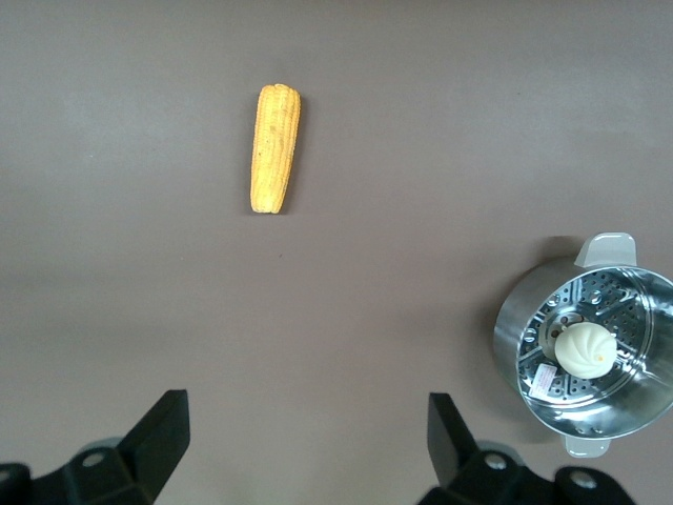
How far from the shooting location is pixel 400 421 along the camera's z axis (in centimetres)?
61.4

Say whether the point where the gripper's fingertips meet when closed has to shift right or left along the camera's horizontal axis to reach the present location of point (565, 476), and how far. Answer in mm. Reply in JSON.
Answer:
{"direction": "right", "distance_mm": 66}

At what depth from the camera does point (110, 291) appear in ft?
1.839

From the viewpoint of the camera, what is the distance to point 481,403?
613 millimetres

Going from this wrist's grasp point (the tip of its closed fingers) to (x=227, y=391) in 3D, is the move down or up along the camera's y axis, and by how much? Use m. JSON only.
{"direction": "down", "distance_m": 0.142}

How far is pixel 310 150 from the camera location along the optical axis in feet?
1.750

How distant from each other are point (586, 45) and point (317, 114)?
14.07 inches

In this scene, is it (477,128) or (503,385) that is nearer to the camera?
(477,128)

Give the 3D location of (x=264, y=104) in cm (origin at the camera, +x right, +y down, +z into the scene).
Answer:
(-8.8, -17.7, 48.0)

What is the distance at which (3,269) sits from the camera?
0.549m

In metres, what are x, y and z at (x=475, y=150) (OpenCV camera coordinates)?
(0.182, -0.137, 0.540)

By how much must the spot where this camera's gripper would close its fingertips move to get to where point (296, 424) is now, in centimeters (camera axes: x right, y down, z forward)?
(-5.4, 19.6, 44.5)

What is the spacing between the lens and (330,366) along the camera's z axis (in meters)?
0.593

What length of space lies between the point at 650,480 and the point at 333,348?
0.556 metres

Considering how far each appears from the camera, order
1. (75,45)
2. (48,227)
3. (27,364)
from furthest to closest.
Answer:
1. (27,364)
2. (48,227)
3. (75,45)

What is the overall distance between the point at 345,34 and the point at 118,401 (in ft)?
1.967

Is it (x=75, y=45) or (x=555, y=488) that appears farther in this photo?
(x=75, y=45)

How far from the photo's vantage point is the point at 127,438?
4.54 inches

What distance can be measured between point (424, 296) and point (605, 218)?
27.4 cm

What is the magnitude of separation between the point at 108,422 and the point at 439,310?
514mm

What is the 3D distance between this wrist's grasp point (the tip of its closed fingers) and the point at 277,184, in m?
0.373

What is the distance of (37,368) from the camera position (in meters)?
0.579

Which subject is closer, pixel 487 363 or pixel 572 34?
pixel 572 34

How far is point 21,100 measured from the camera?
50.9cm

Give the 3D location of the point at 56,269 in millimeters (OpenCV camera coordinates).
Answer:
(-387, 22, 552)

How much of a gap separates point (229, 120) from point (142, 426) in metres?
0.466

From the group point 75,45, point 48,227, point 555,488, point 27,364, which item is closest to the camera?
point 555,488
